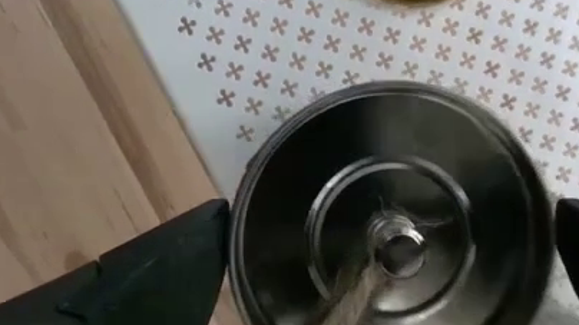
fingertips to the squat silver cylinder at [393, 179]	Left: 0.003 m, then up: 0.008 m, then forward: 0.002 m.
